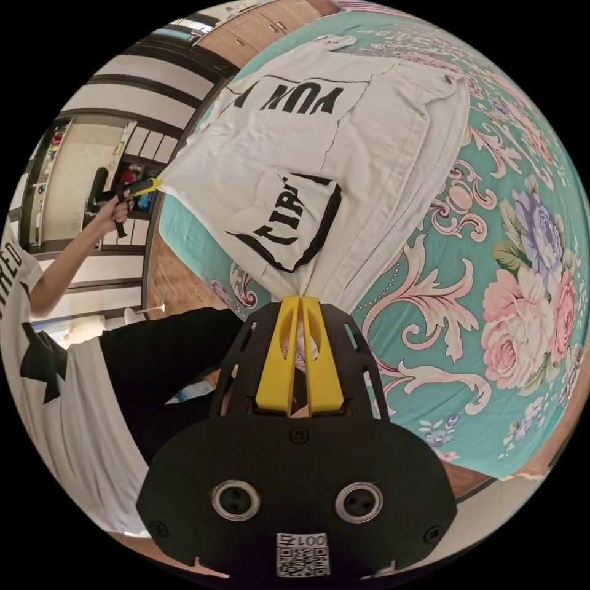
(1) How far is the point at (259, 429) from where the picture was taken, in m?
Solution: 0.045 m
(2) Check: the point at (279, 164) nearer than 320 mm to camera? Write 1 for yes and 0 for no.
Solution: 1
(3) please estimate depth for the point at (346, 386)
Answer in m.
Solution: 0.064 m
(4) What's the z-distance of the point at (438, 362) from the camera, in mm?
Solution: 144 mm
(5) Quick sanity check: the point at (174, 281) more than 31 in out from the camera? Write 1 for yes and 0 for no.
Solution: 1
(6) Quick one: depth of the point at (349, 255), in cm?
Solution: 18.5 cm
